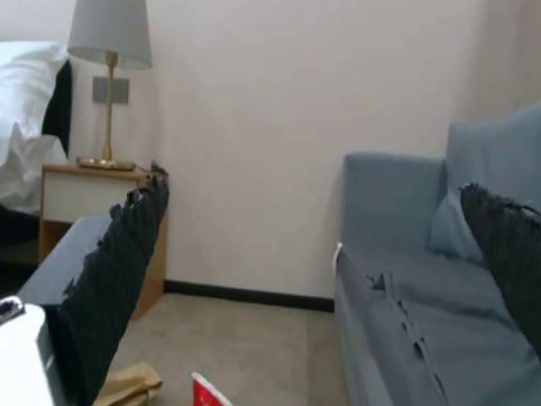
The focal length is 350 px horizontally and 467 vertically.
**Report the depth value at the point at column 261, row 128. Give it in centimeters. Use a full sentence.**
The distance from the camera to the point at column 261, row 128 is 167.7 centimeters.

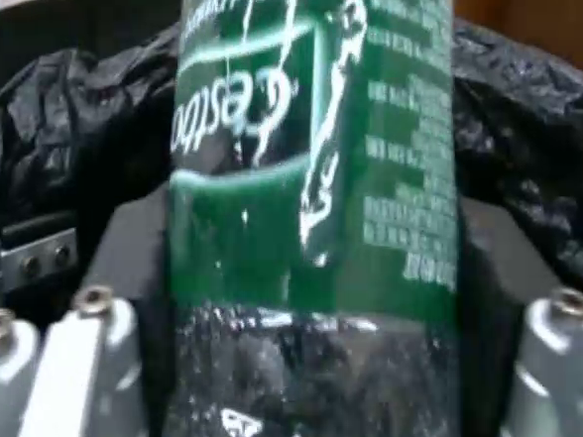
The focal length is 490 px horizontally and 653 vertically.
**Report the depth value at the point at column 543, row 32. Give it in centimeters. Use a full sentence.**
The distance from the camera to the point at column 543, row 32 is 114.6 centimeters.

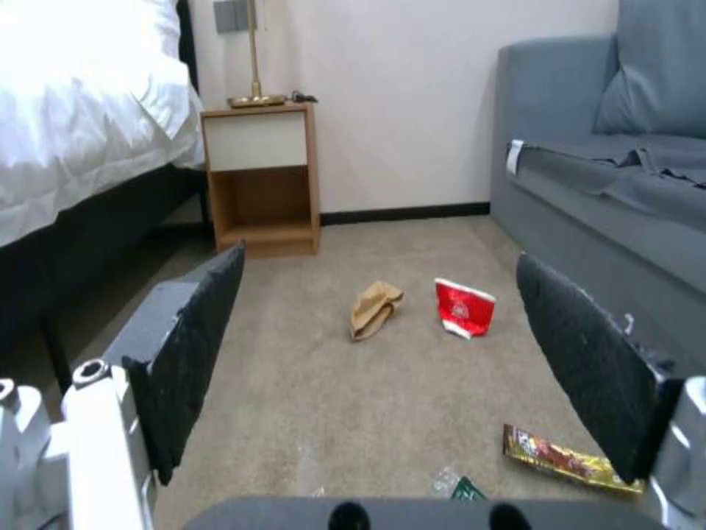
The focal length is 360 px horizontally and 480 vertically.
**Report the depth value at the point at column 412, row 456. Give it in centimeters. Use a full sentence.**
The distance from the camera to the point at column 412, row 456 is 66.2 centimeters.

